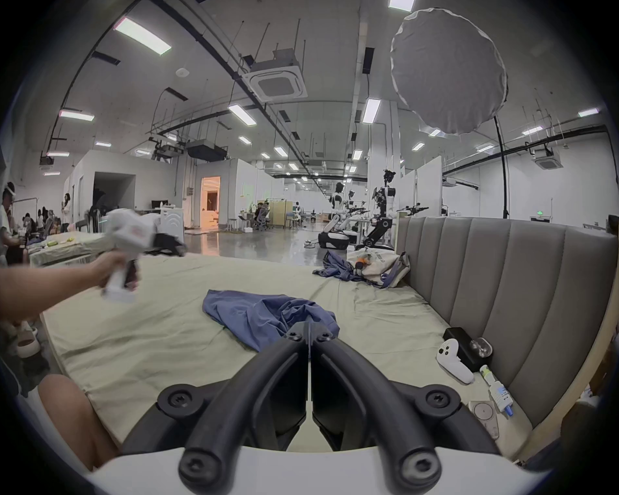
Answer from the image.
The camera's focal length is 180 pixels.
Relative to the camera, is the spot at <369, 155> nearer than the spot at <256, 184>?
A. No B. Yes
B. Yes
Work out which of the spot at <410, 123> and the spot at <443, 306> is closer to the camera.
A. the spot at <410, 123> B. the spot at <443, 306>
B. the spot at <443, 306>
Compute the depth of the spot at <314, 169> in camera coordinates.
A. 7.59 meters B. 5.13 meters
A. 7.59 meters
Need the camera-distance difference: the spot at <237, 221> minus the spot at <239, 360>.
A. 12.77 meters B. 3.27 meters C. 6.46 meters D. 25.23 meters
C. 6.46 meters
